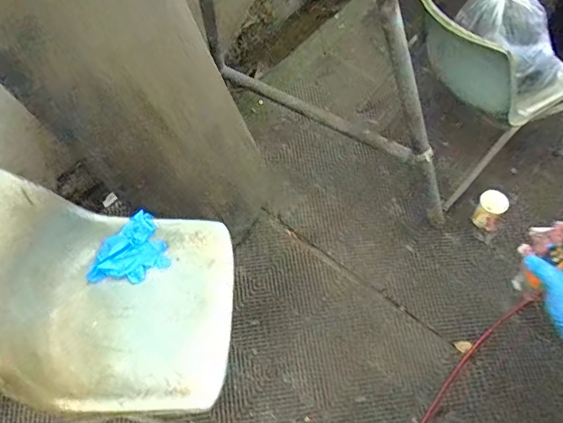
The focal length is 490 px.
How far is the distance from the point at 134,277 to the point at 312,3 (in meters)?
1.791

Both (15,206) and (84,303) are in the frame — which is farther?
(84,303)

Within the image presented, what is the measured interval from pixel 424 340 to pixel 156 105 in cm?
106.8

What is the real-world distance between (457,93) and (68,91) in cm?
121.2

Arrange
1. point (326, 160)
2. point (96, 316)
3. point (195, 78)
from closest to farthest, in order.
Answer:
point (96, 316), point (195, 78), point (326, 160)

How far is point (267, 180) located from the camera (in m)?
1.736

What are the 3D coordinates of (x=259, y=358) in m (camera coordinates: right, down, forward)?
(-0.066, 0.449, 1.505)

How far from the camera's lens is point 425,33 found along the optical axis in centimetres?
154.4

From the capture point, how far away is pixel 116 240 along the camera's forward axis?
4.012 feet

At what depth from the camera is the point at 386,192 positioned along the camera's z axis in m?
1.807

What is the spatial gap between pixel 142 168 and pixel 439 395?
107.9cm

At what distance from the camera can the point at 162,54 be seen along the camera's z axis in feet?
4.138

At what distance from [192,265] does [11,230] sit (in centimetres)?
39.3

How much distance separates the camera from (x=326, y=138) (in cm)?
185.7

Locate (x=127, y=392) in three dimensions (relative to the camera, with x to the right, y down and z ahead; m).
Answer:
(-0.335, 0.395, 1.075)

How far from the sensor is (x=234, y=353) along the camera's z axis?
1.497 metres

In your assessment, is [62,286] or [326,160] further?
[326,160]

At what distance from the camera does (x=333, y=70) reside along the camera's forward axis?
2025 mm

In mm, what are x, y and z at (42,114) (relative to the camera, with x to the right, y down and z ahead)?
(-588, -239, 1218)

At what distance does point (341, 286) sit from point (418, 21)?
2.865 feet

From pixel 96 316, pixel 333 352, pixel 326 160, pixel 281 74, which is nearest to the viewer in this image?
pixel 96 316

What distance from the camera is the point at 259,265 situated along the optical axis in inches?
64.94
